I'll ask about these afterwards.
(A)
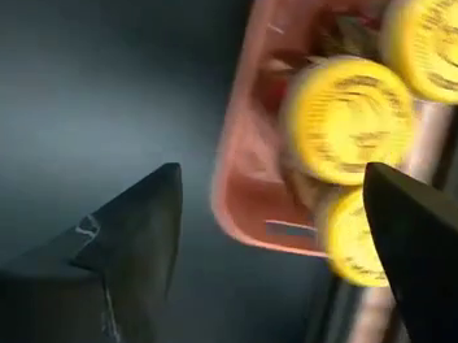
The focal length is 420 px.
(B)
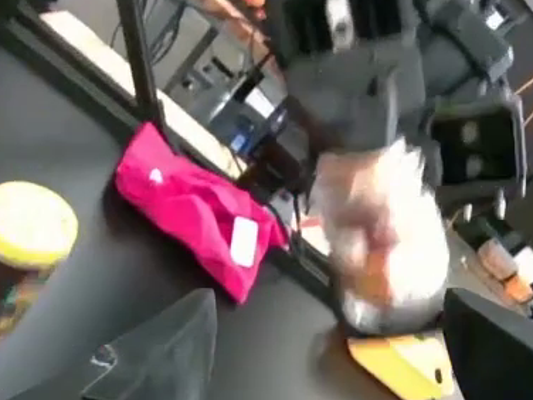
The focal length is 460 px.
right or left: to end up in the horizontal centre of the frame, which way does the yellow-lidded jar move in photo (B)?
Right.
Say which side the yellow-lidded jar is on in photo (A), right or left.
Right.
